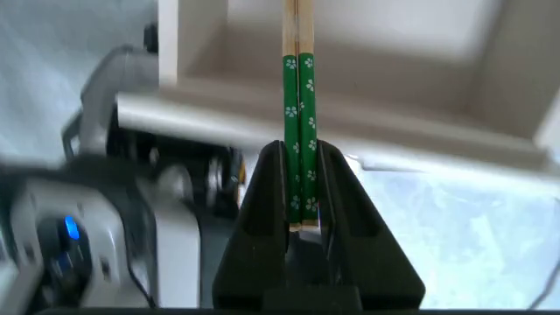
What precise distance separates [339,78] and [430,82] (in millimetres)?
117

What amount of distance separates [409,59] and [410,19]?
0.153 ft

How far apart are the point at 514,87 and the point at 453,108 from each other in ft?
0.316

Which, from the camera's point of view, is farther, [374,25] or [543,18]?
[374,25]

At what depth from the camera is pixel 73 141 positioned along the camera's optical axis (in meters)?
0.619

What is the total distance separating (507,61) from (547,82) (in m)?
0.063

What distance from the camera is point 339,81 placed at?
1.242ft

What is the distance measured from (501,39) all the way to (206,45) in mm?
326

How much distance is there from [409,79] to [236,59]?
0.230 m

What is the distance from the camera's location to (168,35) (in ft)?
0.864

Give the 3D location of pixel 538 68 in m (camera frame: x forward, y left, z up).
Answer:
(0.254, -0.233, 0.079)

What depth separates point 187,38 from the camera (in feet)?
0.932

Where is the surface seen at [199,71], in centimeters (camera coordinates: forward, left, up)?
(32.5, 9.0, 9.8)

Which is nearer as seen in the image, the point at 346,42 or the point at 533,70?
the point at 533,70

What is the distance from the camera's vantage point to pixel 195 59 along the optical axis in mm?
309

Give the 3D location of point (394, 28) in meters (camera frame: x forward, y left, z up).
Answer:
(0.357, -0.144, 0.161)

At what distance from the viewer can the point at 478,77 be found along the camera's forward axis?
13.52 inches

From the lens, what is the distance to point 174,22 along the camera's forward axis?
0.261m

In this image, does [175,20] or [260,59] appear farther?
[260,59]

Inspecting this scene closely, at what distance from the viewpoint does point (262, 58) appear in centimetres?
37.4

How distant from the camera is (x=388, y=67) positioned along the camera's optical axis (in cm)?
36.9
